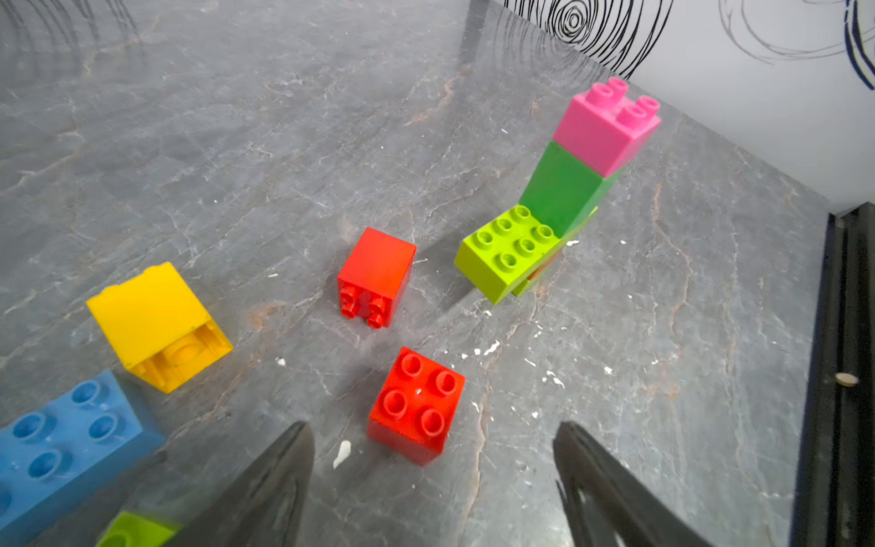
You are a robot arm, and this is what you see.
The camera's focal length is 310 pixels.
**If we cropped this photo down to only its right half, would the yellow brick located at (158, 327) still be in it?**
no

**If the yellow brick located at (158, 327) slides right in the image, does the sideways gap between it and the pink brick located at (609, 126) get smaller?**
yes

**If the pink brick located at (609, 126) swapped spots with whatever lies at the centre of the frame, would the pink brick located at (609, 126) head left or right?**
left

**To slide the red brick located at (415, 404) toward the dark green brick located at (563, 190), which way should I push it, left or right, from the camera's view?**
right

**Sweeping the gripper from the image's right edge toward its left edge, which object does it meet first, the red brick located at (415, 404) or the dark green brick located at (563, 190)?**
the dark green brick

